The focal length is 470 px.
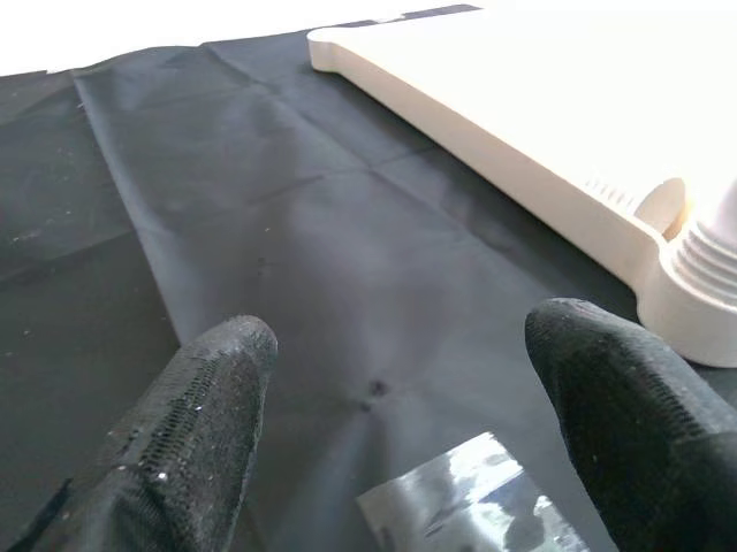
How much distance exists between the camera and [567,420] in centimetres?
8.4

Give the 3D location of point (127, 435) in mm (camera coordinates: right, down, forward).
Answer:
(-33, 21, 61)

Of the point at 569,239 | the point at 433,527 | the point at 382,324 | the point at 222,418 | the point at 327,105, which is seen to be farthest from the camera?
the point at 327,105

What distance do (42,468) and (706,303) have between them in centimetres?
25.8

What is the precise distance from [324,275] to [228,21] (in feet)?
1.83

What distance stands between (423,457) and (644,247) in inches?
5.71

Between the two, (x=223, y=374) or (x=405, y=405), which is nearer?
(x=223, y=374)

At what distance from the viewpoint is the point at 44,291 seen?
227mm

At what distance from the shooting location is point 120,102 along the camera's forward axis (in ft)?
1.35

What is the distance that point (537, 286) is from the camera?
228 mm

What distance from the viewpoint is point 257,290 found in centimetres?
22.4

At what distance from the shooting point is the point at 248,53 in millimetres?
529

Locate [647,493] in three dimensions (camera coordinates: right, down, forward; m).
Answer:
(0.037, 0.030, 0.064)

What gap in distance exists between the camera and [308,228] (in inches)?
10.31

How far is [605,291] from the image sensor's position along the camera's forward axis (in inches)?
8.95

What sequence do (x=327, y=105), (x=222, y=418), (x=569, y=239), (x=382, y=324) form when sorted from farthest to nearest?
(x=327, y=105)
(x=569, y=239)
(x=382, y=324)
(x=222, y=418)

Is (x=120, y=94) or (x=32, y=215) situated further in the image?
(x=120, y=94)

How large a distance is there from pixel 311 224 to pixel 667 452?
0.729ft

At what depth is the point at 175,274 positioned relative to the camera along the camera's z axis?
234mm

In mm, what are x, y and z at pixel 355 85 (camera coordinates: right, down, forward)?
(-19, -183, 446)

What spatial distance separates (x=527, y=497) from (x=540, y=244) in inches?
5.67

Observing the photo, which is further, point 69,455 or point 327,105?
point 327,105

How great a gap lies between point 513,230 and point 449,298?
7.3 cm
